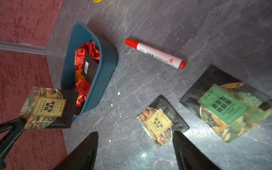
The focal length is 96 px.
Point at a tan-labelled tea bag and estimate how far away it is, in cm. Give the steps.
Position in the image: (48, 107)
Edge pixels: (46, 127), (50, 88)
Size in the image = sqrt((50 - 46)**2 + (127 - 88)**2) = 39 px
True size ~ 7.8 cm
Distance = focal length * true size / size in the image = 96 * 7.8 / 39 = 19.2 cm
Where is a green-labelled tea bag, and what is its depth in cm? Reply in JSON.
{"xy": [225, 104], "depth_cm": 14.7}
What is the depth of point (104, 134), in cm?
33.0
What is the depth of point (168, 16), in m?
0.188
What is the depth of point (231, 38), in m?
0.142
